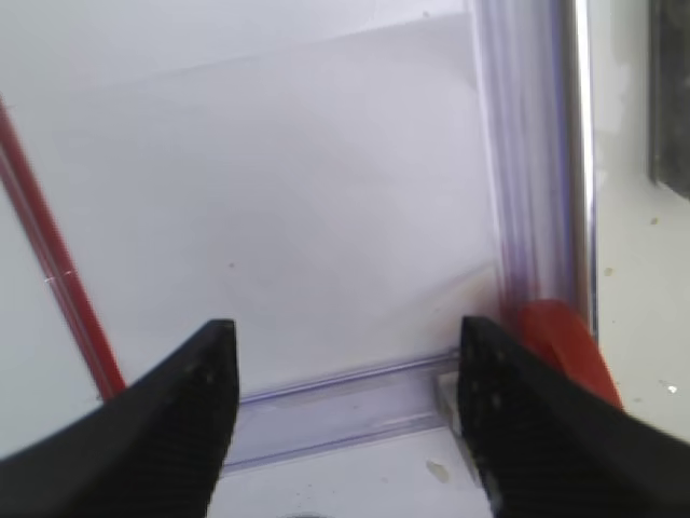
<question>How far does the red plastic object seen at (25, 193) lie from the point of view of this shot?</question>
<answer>I'd say 18.0cm.</answer>
